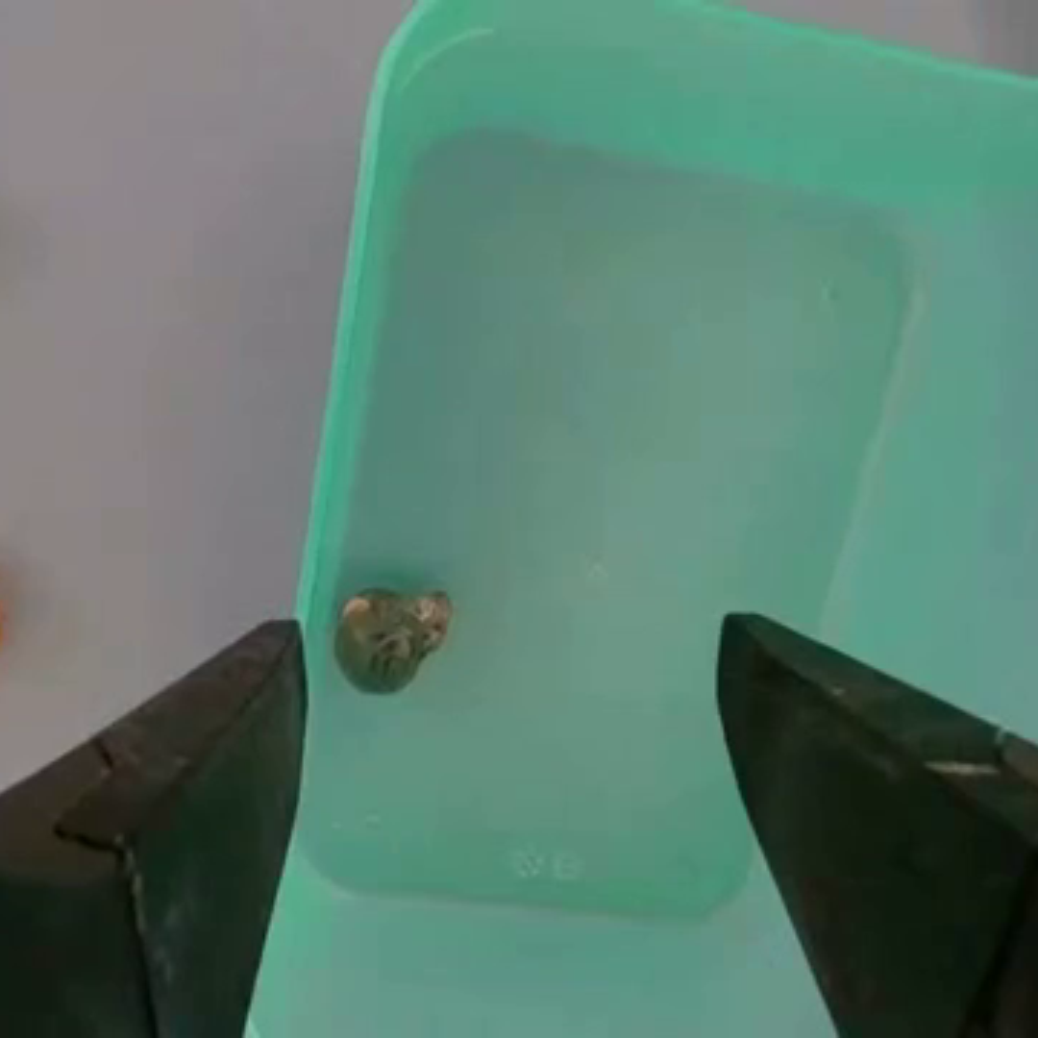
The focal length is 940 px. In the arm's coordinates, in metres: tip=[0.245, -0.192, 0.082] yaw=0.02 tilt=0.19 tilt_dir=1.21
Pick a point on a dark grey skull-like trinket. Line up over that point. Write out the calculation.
Dark grey skull-like trinket: at (387, 635)
Where the gripper would land: (438, 530)
Offset right in the picture: about -0.011 m
Offset up in the picture: about -0.022 m
Picture right, in the arm's axes = (cos(yaw), sin(yaw)) = (cos(0.02), sin(0.02)) = (1.000, 0.020)
Picture up, in the arm's axes = (-sin(yaw), cos(yaw)) = (-0.020, 1.000)
Move = offset right * picture right + offset up * picture up = -0.011 * (1.000, 0.020) + (-0.022) * (-0.020, 1.000) = (-0.011, -0.022) m
New position = tip + move = (0.245, -0.192) + (-0.011, -0.022) = (0.234, -0.214) m
Distance to move = sqrt((-0.011)^2 + (-0.022)^2) = 0.025 m
Lined up already (within 0.02 m)? 0.025 >= 0.02, so no
